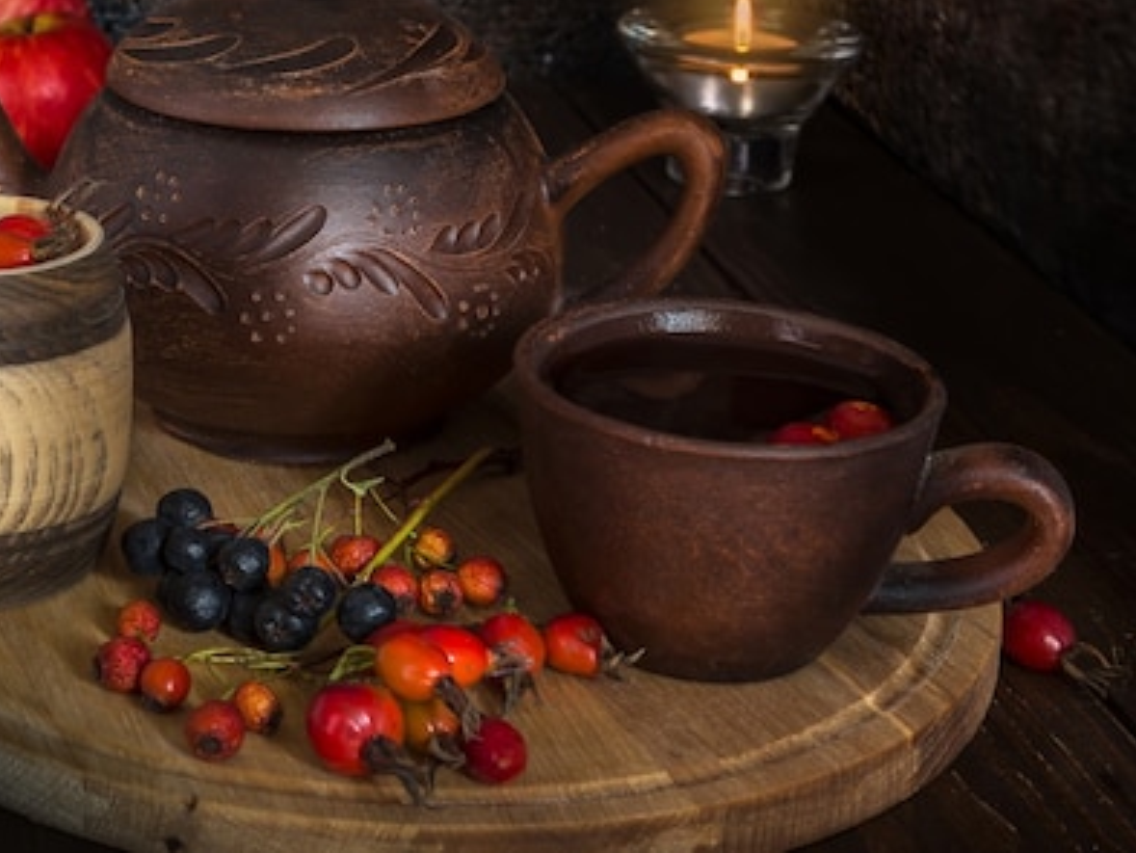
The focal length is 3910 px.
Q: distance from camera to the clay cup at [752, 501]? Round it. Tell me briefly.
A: 93 centimetres.
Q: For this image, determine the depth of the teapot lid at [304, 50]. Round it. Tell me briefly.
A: About 105 centimetres.
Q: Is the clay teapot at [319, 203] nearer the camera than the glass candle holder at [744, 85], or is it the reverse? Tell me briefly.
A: The clay teapot, I think.
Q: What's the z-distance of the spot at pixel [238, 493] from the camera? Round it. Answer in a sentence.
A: It's roughly 107 centimetres from the lens.
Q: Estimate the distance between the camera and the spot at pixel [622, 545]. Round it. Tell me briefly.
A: 95 centimetres, roughly.
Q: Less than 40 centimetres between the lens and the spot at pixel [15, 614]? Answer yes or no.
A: No.
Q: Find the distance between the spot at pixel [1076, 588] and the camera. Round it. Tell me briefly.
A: Close to 106 centimetres.
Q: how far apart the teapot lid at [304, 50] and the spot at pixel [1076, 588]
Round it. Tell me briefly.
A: Just about 25 centimetres.
